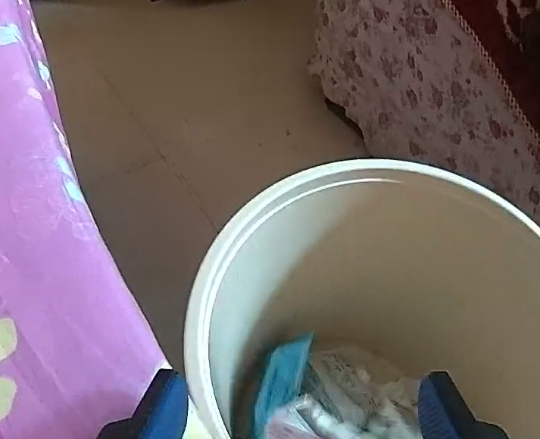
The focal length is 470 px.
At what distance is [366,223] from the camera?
0.345 m

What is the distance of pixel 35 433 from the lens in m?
0.113

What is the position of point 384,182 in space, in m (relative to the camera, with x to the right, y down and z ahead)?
(0.079, -0.027, 0.318)

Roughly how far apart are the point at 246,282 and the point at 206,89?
737 millimetres

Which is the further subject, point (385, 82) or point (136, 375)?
point (385, 82)

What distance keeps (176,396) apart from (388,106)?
28.03 inches

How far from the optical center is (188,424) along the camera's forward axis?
0.124 meters

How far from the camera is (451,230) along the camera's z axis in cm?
33.4

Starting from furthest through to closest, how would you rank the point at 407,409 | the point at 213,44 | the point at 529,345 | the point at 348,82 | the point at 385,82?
the point at 213,44, the point at 348,82, the point at 385,82, the point at 407,409, the point at 529,345

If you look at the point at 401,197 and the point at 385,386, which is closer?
the point at 401,197

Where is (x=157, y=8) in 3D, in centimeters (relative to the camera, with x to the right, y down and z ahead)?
(-31.9, -59.6, 119.6)

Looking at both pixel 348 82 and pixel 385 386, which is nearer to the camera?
pixel 385 386

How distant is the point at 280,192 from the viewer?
0.952ft

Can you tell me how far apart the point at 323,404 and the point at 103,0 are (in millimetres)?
1297

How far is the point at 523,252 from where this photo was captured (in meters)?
0.300

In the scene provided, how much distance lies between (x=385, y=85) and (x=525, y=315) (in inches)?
20.03

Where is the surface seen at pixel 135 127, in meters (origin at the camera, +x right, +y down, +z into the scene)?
(-0.262, -0.181, 0.874)

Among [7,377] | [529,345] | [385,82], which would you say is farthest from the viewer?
[385,82]

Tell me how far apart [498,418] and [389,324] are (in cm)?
14.5

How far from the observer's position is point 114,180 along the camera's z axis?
0.786 meters

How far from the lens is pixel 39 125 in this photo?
199 mm

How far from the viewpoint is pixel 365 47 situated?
735 mm

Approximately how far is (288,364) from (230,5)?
1113 mm
